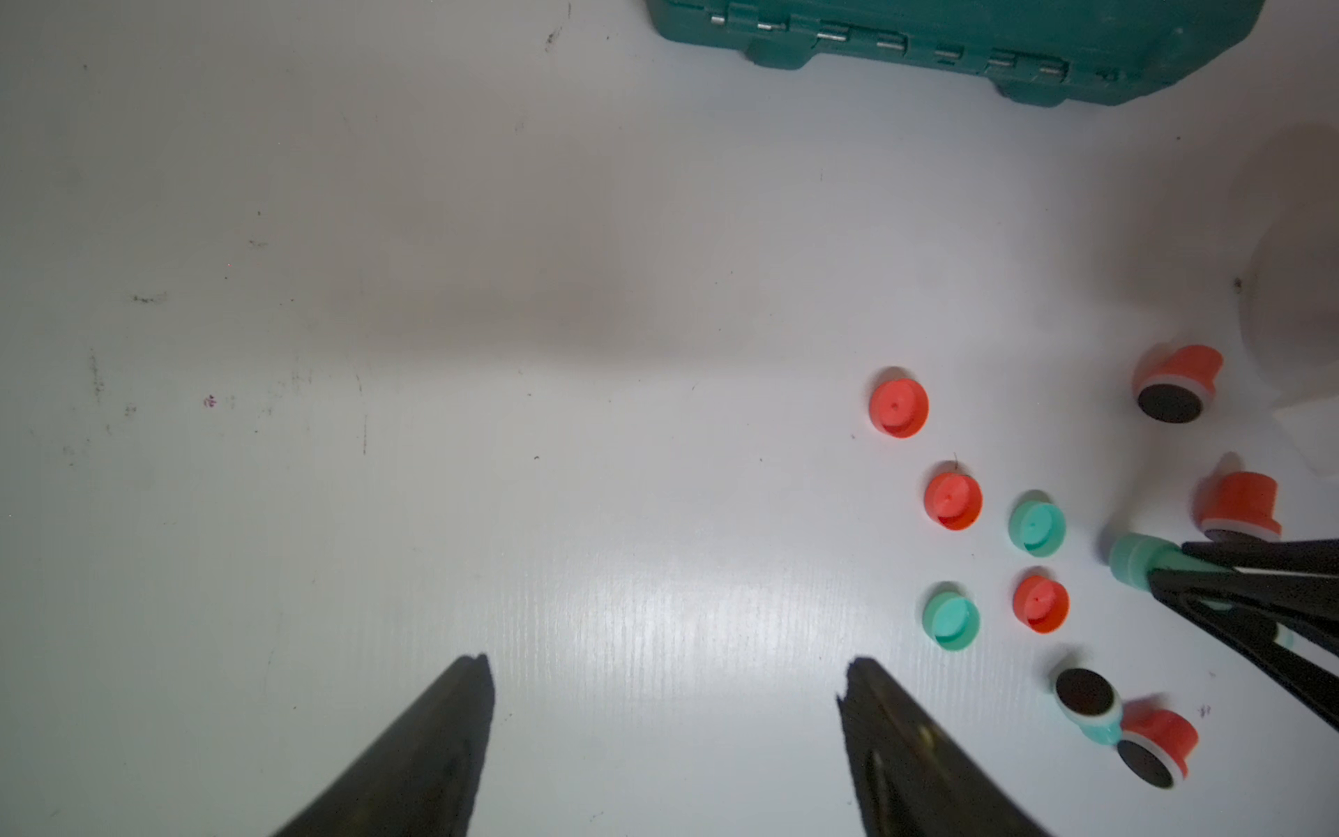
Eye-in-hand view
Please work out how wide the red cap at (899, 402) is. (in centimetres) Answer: 2.9 centimetres
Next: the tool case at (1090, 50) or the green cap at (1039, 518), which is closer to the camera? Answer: the tool case
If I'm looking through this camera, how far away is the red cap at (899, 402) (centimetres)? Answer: 22.4 centimetres
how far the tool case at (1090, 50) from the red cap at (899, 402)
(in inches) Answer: 5.8 inches
